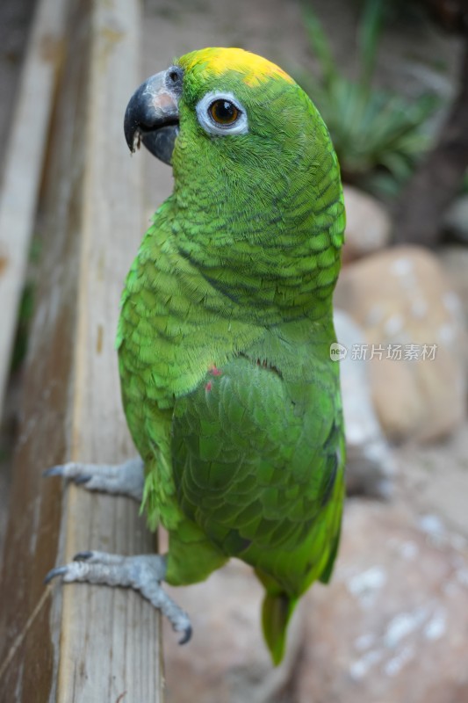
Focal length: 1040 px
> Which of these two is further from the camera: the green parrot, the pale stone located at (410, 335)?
The pale stone.
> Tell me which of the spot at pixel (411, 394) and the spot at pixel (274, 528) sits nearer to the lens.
The spot at pixel (274, 528).
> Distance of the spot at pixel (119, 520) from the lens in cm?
Roughly 50.9 centimetres.
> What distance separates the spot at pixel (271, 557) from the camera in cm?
Roughly 55.2 centimetres.
